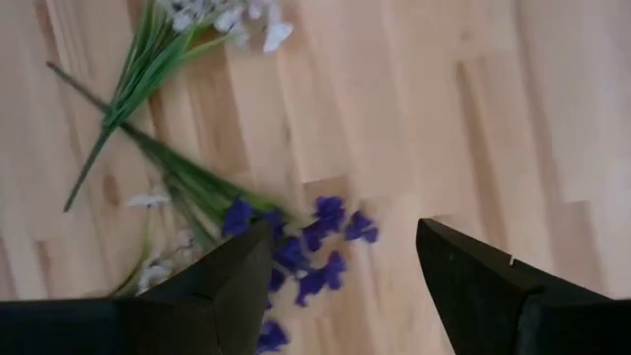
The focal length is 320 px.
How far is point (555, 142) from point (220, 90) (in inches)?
10.49

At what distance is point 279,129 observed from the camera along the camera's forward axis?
27.1 cm

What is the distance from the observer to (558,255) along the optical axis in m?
0.232

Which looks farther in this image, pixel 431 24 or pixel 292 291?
pixel 292 291

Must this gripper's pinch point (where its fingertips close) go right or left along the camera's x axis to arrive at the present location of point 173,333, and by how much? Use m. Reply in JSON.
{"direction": "left", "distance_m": 0.031}

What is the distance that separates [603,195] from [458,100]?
0.394 feet

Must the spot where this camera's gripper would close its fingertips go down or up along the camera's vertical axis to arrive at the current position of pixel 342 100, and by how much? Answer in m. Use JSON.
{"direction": "up", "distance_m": 0.081}

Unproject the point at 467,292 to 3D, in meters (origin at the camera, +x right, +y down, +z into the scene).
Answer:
(0.035, 0.027, 0.076)

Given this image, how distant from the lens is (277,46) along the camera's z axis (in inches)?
10.44

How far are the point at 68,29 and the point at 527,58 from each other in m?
0.407

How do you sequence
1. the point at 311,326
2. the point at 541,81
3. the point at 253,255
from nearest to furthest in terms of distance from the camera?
the point at 253,255 < the point at 541,81 < the point at 311,326

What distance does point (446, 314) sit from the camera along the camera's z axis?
8.8 cm

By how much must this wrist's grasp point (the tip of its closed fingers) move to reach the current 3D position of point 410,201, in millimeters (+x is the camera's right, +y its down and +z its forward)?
(60, 0, 143)

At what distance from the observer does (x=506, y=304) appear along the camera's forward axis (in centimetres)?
6.3

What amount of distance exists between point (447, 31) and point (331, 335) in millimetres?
264

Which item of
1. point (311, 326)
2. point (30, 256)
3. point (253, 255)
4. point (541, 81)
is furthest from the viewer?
point (30, 256)

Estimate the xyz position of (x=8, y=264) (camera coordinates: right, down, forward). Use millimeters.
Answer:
(-348, 96, 351)

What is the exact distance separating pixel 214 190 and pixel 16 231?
251mm

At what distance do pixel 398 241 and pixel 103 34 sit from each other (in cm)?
33.2

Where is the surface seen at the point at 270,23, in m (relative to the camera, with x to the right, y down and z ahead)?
(-0.042, -0.129, 0.264)

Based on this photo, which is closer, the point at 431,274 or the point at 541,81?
the point at 431,274

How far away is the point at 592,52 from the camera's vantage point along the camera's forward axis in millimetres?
216

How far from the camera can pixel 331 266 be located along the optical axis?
24.1 cm

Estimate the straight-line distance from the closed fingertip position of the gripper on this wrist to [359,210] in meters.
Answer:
0.155

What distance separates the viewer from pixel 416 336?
10.28 inches

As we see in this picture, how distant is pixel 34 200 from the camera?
0.336 m

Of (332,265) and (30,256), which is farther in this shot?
(30,256)
